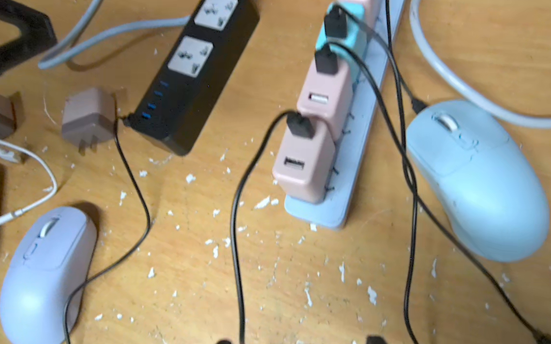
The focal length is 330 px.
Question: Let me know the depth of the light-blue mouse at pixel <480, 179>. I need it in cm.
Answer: 19.6cm

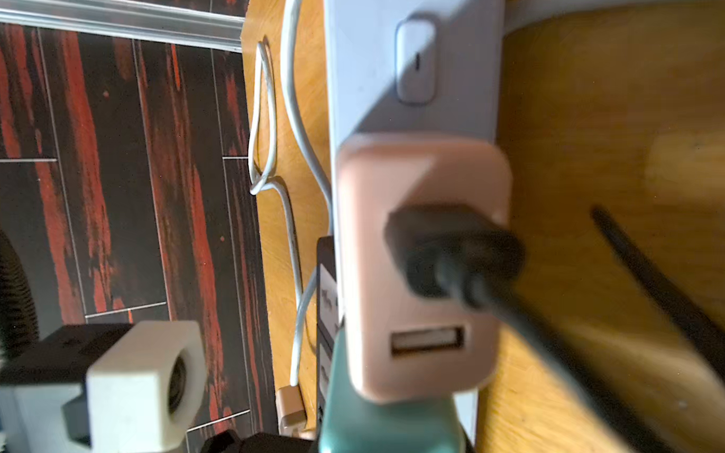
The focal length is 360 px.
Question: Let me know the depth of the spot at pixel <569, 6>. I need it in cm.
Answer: 8.4cm

